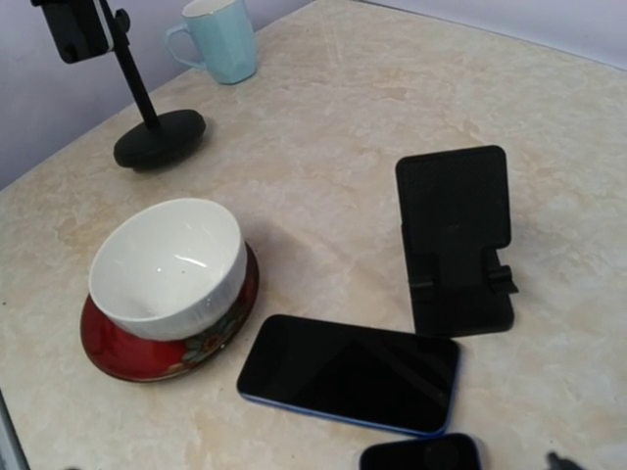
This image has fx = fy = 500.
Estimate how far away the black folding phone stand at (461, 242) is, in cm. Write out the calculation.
Actual size ~ 6.9 cm
Edge pixels: (404, 248), (511, 237)
Apparent size = sqrt((511 - 404)**2 + (248 - 237)**2) = 108 px
Distance = focal length * actual size / apparent size = 500 * 6.9 / 108 = 31.9 cm
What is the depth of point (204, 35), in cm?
60.0
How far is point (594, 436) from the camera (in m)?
0.266
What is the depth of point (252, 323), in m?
0.383
